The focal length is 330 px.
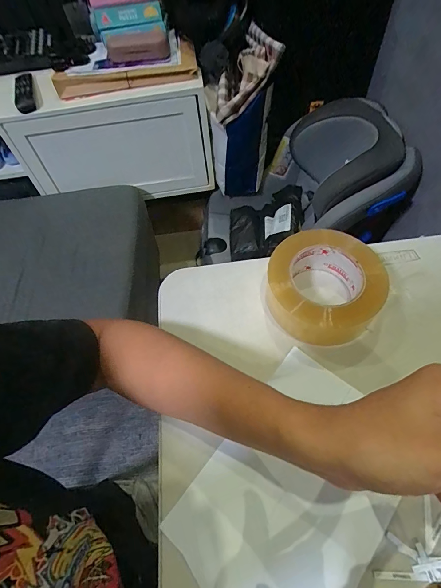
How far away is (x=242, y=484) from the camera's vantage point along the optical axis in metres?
0.305

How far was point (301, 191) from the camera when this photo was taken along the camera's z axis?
1.160 m

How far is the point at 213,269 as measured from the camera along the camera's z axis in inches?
17.33

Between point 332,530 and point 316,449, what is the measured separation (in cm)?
14.9

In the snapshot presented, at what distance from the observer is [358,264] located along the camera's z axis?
36.8 cm

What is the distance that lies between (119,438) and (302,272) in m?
0.879

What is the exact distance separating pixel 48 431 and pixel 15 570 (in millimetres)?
919

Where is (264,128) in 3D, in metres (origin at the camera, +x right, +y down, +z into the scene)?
(0.135, -0.504, 1.008)

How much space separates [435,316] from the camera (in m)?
0.382

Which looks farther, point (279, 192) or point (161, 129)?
point (279, 192)

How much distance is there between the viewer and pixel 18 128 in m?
0.914

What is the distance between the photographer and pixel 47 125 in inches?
36.34

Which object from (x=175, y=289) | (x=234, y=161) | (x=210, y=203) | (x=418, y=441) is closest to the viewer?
(x=418, y=441)

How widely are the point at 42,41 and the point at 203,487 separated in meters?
1.312

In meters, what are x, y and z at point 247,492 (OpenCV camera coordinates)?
(0.024, 0.181, 0.301)

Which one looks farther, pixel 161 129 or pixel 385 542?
pixel 161 129

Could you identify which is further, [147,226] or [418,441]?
[147,226]

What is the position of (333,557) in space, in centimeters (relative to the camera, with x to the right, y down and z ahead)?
(9.4, 21.9, 27.5)

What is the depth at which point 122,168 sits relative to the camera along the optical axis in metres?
1.142

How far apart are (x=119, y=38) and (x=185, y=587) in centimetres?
112.4

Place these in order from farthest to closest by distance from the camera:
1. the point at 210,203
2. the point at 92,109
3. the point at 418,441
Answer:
the point at 210,203 > the point at 92,109 > the point at 418,441

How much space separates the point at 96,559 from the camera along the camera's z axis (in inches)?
12.53

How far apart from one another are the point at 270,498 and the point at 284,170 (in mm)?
1068
